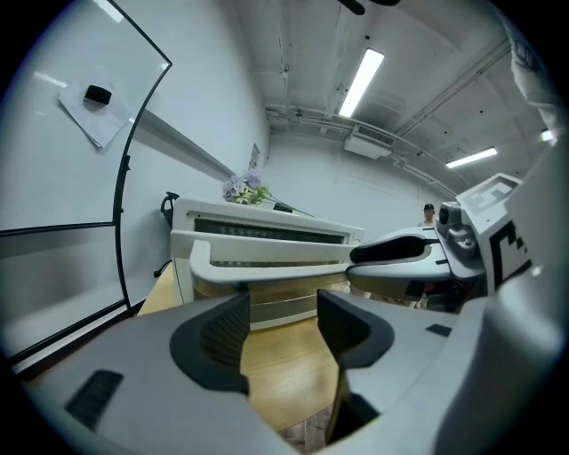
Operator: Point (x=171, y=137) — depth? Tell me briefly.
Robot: Roughly 762 mm.
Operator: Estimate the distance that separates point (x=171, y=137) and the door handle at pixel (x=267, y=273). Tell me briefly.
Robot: Somewhere around 1324 mm.
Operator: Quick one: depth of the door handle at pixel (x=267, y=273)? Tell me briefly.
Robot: Roughly 121 mm from the viewpoint.
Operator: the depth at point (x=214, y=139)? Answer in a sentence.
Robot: It's roughly 1142 mm from the lens.
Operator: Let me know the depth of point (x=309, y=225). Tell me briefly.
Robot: 247 mm from the camera.
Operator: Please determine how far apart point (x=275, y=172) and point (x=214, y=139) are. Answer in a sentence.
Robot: The distance is about 2006 mm.
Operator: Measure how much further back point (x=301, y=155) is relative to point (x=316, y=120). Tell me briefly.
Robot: Estimated 652 mm.
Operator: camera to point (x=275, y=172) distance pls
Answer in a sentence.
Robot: It's roughly 3047 mm from the lens.
